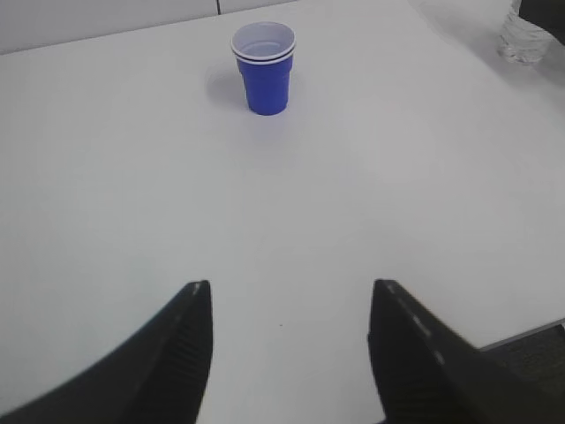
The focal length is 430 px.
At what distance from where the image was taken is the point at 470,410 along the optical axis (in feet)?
0.21

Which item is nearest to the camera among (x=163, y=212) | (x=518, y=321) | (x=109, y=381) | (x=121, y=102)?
(x=109, y=381)

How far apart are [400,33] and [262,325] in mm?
472

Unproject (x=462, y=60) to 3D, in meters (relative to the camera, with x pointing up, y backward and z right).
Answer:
(0.182, -0.582, 0.238)

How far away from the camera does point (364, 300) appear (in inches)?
14.55

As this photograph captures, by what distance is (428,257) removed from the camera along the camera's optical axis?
394mm

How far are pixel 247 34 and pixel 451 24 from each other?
0.32 m

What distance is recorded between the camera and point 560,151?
0.47 meters

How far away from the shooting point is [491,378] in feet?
0.24

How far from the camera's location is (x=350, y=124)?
510 mm

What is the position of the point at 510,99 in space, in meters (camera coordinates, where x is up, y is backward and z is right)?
(0.119, -0.529, 0.275)

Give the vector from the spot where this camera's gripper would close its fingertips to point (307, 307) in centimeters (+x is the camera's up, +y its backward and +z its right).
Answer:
(-6.1, -24.7, 1.9)

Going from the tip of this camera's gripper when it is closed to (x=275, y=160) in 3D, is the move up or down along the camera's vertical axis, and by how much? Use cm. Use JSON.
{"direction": "up", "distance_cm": 7.3}

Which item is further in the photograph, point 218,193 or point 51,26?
point 51,26

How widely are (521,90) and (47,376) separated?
58.3 centimetres

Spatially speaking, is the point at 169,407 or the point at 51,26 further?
the point at 51,26

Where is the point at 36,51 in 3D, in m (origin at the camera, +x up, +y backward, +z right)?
(0.208, -0.625, -0.351)

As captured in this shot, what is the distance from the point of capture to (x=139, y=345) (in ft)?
0.28

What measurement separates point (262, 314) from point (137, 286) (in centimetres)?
11.5

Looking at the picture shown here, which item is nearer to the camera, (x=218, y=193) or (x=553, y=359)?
(x=218, y=193)

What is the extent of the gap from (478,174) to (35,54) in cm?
60.6

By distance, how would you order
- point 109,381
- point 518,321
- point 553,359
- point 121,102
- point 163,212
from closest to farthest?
point 109,381 < point 518,321 < point 163,212 < point 121,102 < point 553,359

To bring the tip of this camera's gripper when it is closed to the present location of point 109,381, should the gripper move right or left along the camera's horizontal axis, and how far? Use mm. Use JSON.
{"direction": "left", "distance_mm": 31}

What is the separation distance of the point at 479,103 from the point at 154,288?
42.4cm

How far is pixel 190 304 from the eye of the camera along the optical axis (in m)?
0.10

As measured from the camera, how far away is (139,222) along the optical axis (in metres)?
0.43

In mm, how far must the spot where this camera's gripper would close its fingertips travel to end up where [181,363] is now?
38
